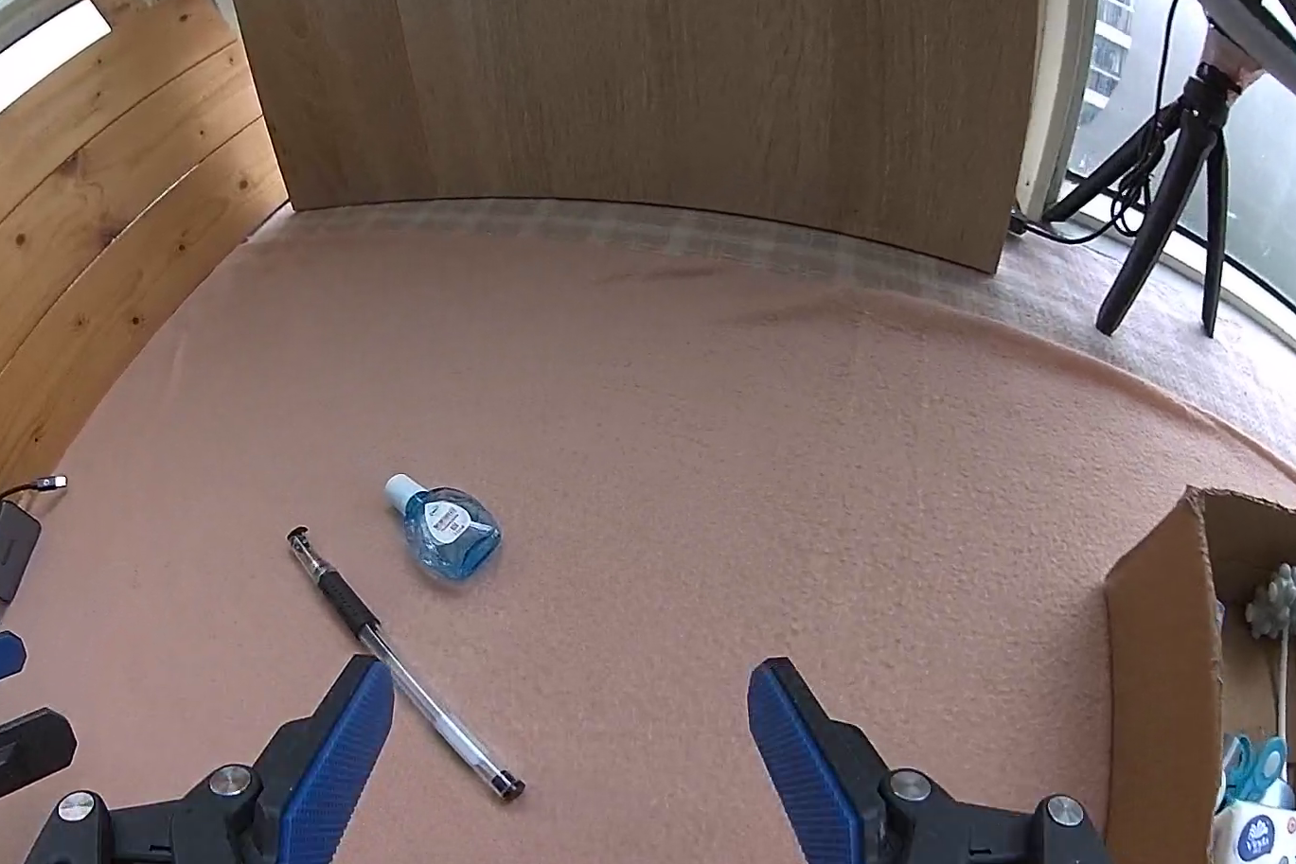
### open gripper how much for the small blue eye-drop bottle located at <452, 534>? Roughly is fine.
1 inch

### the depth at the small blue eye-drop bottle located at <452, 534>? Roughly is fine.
8 inches

